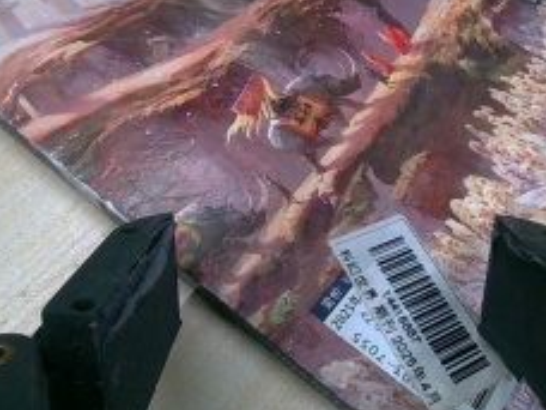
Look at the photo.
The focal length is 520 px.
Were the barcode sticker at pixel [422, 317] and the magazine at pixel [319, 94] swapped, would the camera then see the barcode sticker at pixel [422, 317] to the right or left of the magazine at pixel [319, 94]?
left

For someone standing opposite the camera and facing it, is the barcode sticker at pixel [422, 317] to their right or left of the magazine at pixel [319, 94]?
left

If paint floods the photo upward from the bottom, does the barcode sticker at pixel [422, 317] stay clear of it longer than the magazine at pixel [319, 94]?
no

